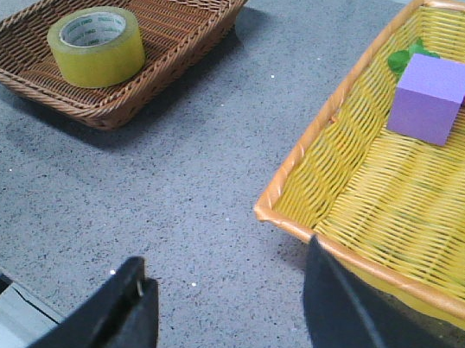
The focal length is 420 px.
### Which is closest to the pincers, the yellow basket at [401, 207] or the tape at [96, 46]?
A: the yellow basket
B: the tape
A

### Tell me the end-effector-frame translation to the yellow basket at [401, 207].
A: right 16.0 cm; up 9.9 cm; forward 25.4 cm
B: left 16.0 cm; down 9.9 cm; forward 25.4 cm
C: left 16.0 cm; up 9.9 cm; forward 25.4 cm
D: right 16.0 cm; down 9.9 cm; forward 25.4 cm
D

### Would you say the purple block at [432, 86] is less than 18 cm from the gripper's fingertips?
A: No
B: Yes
A

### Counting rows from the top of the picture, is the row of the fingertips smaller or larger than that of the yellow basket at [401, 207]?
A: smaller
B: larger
B

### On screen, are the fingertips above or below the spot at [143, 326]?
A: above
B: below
A

